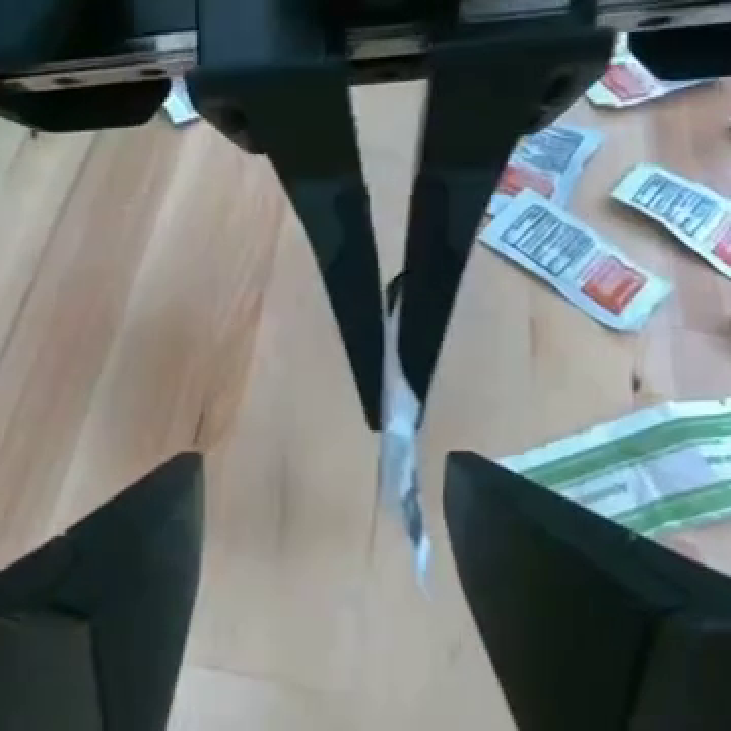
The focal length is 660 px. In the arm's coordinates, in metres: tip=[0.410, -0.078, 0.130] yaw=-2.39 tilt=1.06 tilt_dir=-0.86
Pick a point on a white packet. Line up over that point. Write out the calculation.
White packet: pixel (537, 234)
Where the gripper would land: (290, 641)
Error right in the image ≈ 0.089 m
Error up in the image ≈ 0.133 m
Image right, in the arm's axes = (cos(yaw), sin(yaw)) = (cos(-2.39), sin(-2.39)) = (-0.731, -0.683)
Image up, in the arm's axes = (-sin(yaw), cos(yaw)) = (0.683, -0.731)
Move = error right · image right + error up · image up = 0.089 · (-0.731, -0.683) + 0.133 · (0.683, -0.731) = (0.026, -0.158) m
New position = tip + move = (0.410, -0.078) + (0.026, -0.158) = (0.436, -0.236) m
Distance to move = √(0.026² + (-0.158)²) = 0.160 m
Lined up to begin with (within 0.02 m)? 0.160 ≥ 0.02, so no
